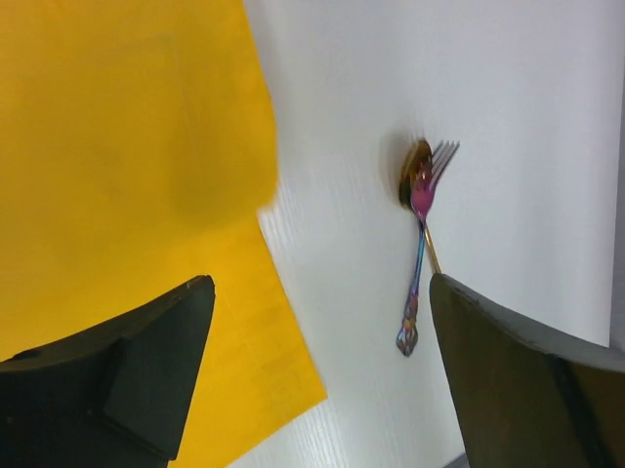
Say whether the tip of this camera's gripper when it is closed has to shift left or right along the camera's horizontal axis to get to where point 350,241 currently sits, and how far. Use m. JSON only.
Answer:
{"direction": "right", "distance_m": 0.026}

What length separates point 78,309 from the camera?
0.229m

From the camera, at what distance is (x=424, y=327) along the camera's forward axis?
37.1 cm

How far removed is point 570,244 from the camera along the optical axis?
460mm

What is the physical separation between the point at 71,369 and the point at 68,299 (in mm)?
192

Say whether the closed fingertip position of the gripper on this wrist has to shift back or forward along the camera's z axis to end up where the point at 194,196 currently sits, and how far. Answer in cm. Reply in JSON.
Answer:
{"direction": "forward", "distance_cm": 9.9}

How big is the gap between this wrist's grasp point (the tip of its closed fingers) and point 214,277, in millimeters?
137

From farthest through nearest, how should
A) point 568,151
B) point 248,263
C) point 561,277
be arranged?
point 561,277 → point 568,151 → point 248,263

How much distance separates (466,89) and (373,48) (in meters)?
0.103

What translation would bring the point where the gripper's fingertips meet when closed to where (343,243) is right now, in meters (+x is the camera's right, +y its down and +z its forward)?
(0.020, -0.012, 0.160)

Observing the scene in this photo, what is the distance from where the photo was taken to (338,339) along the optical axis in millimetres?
326

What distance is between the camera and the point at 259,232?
27.4cm

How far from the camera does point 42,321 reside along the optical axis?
0.727 feet

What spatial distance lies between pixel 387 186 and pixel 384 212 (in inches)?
0.84

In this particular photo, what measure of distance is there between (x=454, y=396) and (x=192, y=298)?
0.299ft

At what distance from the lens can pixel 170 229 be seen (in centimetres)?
24.5

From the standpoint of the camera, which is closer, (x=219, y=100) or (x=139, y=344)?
(x=139, y=344)

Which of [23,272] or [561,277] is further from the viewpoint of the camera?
[561,277]

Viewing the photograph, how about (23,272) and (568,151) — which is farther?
(568,151)

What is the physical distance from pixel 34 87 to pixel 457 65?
1.010 feet

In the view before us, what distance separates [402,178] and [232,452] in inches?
10.25

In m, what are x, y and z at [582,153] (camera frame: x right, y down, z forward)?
(0.306, -0.094, 0.435)

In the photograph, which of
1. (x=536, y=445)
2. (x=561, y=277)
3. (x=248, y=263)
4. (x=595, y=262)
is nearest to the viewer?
(x=536, y=445)

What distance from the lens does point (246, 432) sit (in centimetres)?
30.1

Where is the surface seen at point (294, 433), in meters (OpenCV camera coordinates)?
(-0.020, 0.170, 0.324)

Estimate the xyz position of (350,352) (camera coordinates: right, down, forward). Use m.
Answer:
(0.029, 0.103, 0.334)

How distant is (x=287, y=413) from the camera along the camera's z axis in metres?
0.315
